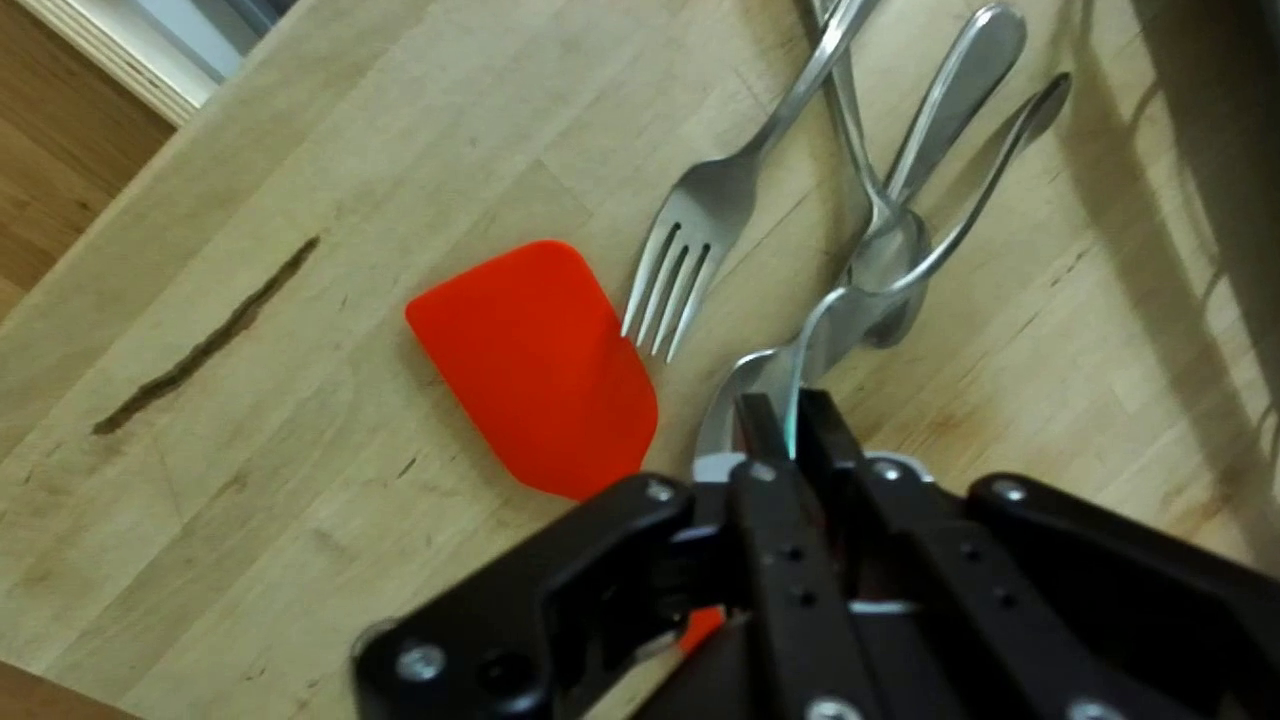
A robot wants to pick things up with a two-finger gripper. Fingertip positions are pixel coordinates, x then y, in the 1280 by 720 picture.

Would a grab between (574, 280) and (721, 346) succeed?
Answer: Yes

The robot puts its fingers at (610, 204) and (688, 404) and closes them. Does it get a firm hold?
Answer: No

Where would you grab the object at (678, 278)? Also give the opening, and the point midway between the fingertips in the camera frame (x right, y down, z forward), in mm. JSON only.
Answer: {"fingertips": [[605, 261], [719, 333]], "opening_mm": 47, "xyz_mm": [6, -20, 235]}

